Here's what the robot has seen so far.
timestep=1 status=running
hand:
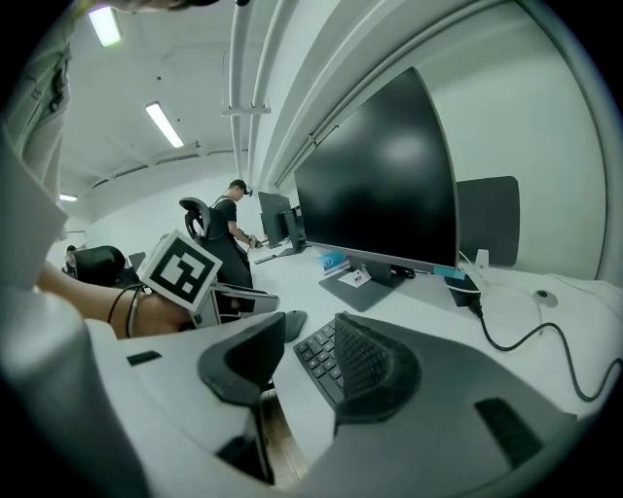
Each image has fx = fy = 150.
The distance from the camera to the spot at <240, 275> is 61 cm.
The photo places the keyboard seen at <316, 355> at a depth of 21 cm.
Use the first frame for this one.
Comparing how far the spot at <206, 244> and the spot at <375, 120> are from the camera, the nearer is the spot at <375, 120>.
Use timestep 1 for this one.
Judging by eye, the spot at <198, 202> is 38 cm from the camera.
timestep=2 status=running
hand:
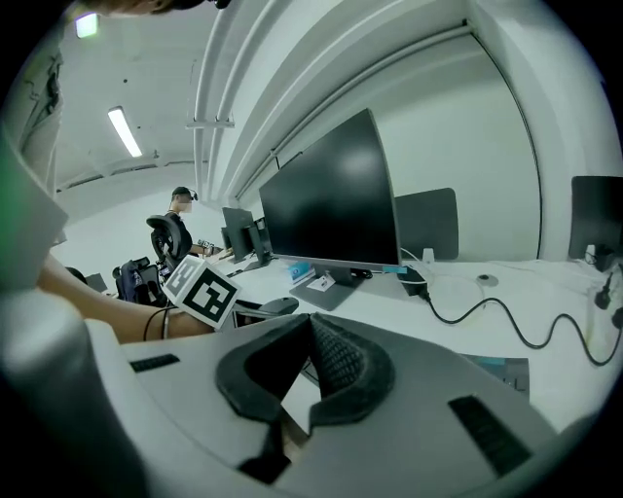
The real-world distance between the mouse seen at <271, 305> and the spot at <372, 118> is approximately 42 cm.
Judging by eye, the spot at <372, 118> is 21 cm from the camera.
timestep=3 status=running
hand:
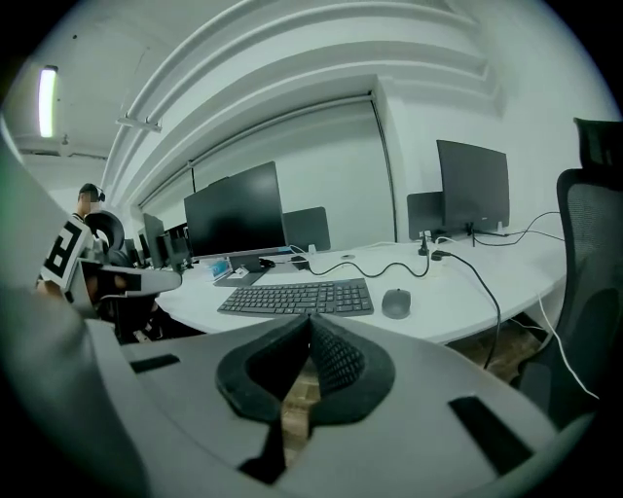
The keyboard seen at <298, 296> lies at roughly 37 cm from the camera.
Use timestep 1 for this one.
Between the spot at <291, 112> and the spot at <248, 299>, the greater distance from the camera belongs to the spot at <291, 112>.
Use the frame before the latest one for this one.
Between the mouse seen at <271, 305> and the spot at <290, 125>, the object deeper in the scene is the spot at <290, 125>.
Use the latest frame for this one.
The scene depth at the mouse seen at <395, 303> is 27 cm.
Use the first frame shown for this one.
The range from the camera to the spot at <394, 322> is 25 cm.
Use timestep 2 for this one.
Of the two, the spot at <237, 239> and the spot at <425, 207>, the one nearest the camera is the spot at <425, 207>.
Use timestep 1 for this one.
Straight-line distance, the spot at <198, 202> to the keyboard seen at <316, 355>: 51 cm.
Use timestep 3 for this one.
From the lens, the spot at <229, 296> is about 42 cm away.
